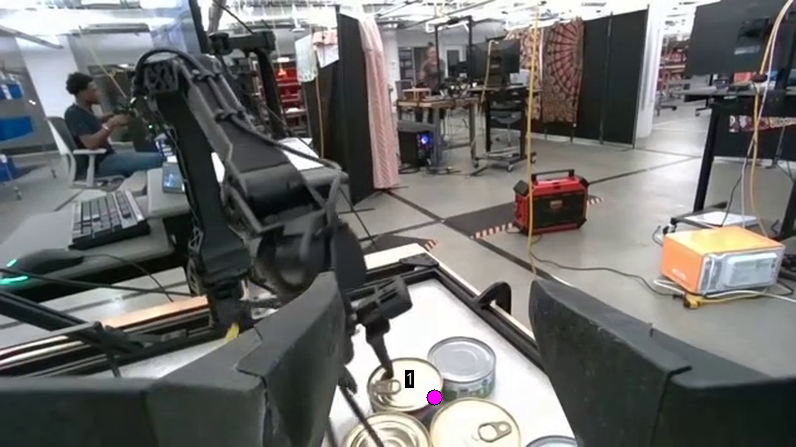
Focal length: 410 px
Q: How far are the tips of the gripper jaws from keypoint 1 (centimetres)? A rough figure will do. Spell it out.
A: thirty-seven centimetres
